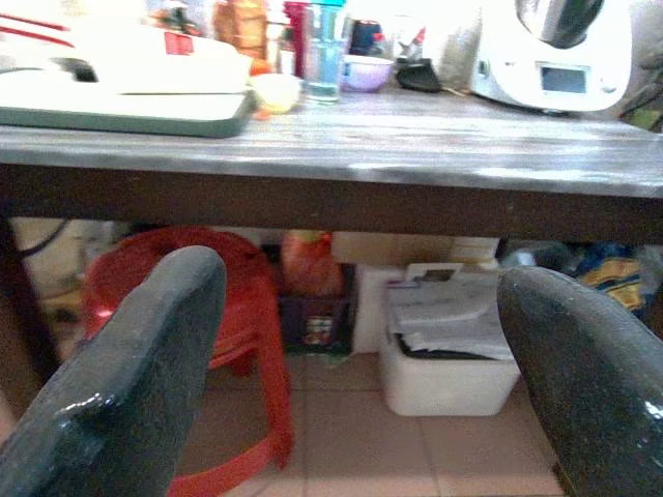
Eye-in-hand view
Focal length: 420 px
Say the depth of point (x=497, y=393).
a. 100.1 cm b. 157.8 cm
a. 100.1 cm
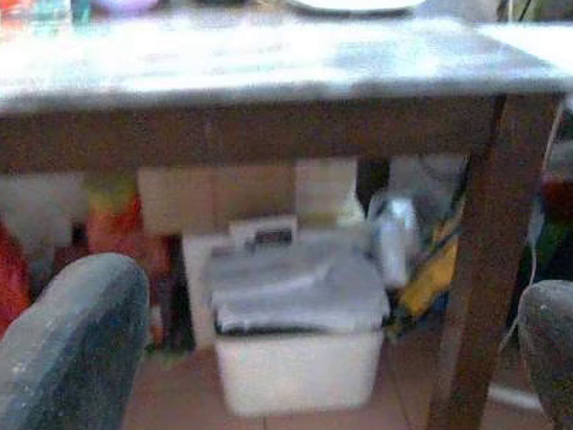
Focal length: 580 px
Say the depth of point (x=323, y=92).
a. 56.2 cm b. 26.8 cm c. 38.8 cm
a. 56.2 cm
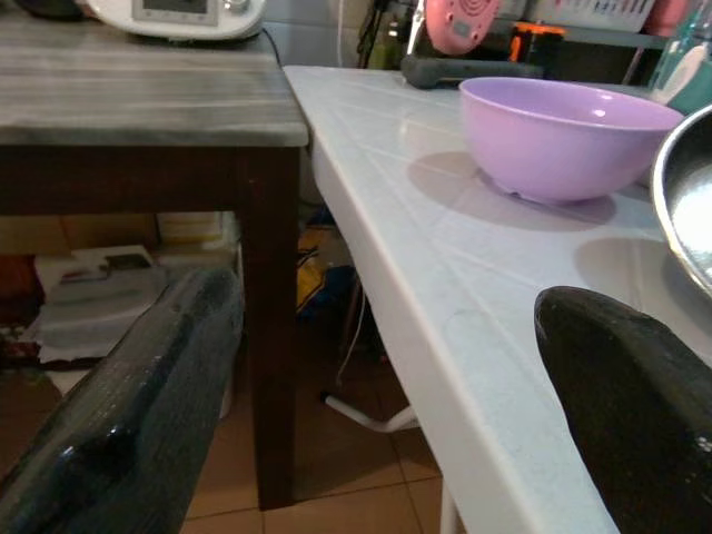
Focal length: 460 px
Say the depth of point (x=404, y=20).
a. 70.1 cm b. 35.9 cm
a. 70.1 cm
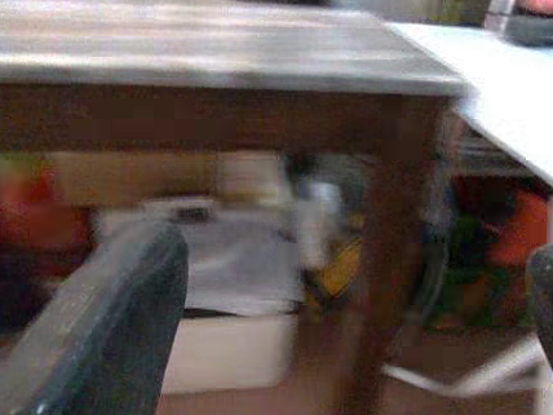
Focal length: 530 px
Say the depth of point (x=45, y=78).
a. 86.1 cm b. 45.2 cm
b. 45.2 cm
